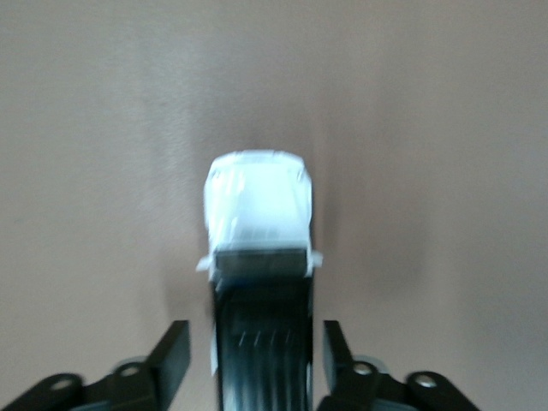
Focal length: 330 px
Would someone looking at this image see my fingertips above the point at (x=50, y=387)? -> Yes.
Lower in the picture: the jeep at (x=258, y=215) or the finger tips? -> The finger tips.
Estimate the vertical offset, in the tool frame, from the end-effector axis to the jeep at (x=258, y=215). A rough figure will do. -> Up 60 millimeters.
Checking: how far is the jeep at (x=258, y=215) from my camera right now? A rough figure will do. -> ~154 millimeters.
